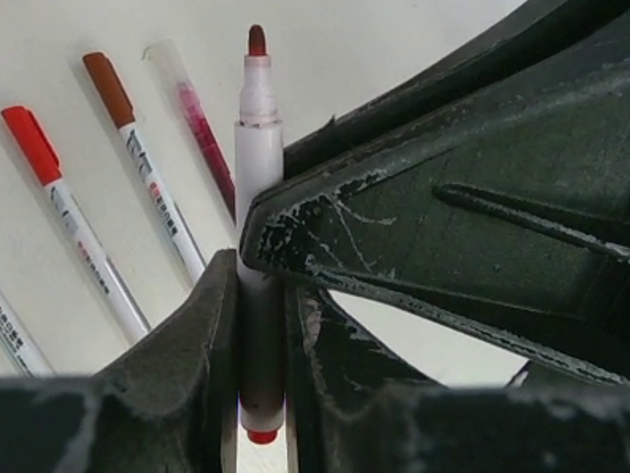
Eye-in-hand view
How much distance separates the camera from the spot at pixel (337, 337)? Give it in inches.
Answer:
3.7 inches.
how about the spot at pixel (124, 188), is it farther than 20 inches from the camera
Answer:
No.
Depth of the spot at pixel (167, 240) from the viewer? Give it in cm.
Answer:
32.9 centimeters.
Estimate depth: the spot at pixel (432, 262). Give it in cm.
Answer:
11.4 centimeters.
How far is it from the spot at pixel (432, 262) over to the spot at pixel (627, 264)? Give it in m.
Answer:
0.035 meters.
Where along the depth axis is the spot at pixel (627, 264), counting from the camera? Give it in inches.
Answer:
4.5 inches.
